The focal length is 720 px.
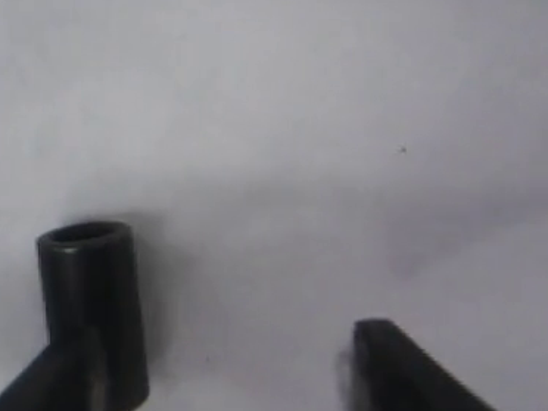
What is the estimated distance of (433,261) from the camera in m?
0.16

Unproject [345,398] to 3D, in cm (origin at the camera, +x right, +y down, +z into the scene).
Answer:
(1.5, 4.2, 16.0)

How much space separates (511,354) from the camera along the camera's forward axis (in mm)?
162

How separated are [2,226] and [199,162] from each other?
0.04m

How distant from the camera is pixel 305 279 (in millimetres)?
153

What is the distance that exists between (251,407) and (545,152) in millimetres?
82

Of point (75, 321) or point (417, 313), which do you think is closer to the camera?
point (75, 321)

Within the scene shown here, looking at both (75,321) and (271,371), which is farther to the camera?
(271,371)

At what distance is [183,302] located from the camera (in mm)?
151

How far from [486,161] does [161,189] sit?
0.07 metres

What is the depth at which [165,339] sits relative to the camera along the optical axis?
0.15m

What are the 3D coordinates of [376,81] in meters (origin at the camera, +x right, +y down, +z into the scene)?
(0.021, -0.025, 0.147)

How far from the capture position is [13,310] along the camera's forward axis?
0.15 m

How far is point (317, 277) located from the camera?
154mm

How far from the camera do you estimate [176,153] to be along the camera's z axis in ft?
0.48

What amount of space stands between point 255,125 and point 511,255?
0.200ft

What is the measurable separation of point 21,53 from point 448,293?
101 millimetres

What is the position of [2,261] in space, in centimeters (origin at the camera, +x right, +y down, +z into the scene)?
(-5.5, 1.1, 14.5)

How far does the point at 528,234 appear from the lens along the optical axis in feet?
0.52

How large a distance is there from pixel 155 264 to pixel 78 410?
0.05m
